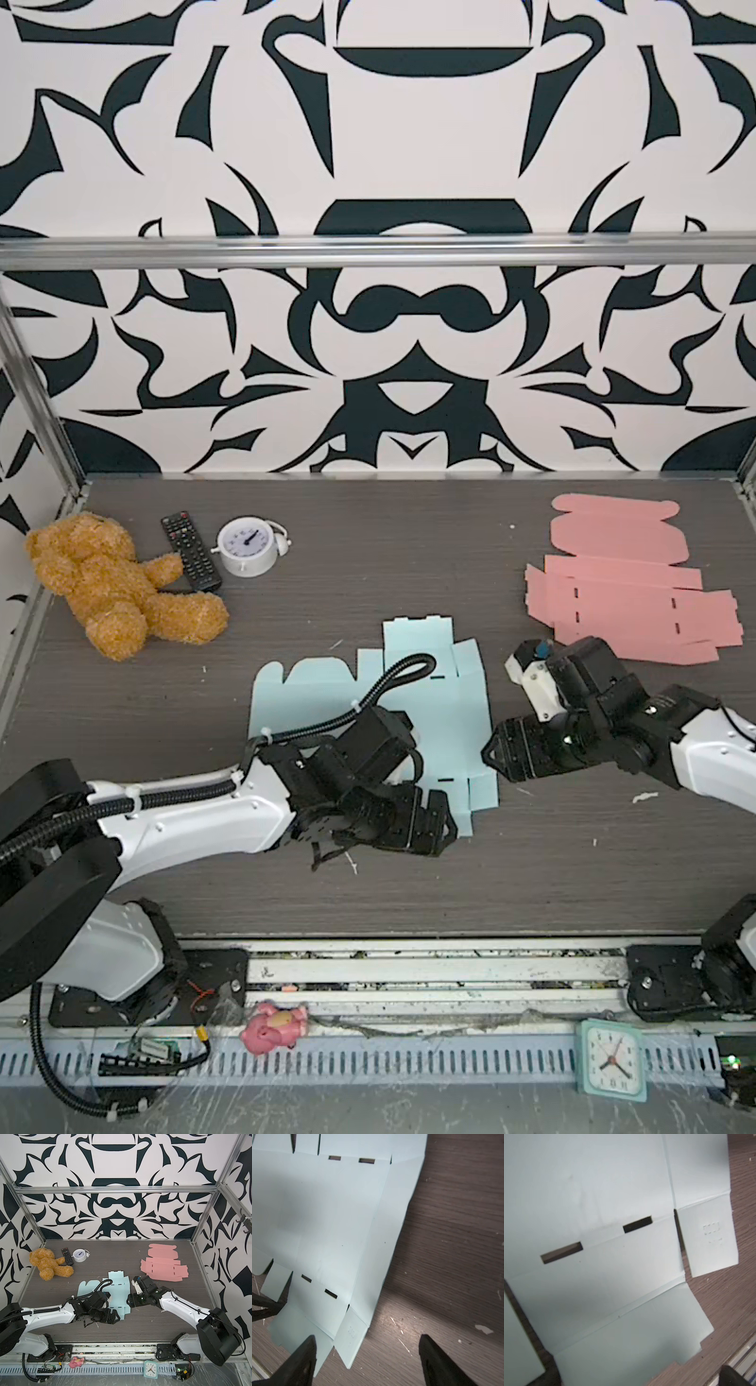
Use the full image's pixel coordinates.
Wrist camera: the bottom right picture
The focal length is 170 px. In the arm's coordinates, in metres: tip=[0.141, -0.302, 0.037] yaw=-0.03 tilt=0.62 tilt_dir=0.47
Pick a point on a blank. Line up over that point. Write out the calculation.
Blank: at (571, 1212)
Going straight down, the gripper lands at: (614, 1352)
Offset right in the image ≈ -0.022 m
Offset up in the image ≈ 0.082 m
Image right, in the arm's axes = (cos(yaw), sin(yaw)) = (cos(-0.03), sin(-0.03)) = (1.000, -0.030)
Image up, in the arm's axes = (-sin(yaw), cos(yaw)) = (0.030, 1.000)
Move = offset right × image right + offset up × image up = -0.022 × (1.000, -0.030) + 0.082 × (0.030, 1.000) = (-0.020, 0.083) m
New position = tip + move = (0.141, -0.302) + (-0.020, 0.083) = (0.121, -0.219) m
Distance to move = √((-0.020)² + 0.083²) = 0.085 m
Lined up already (within 0.02 m)? 0.085 ≥ 0.02, so no
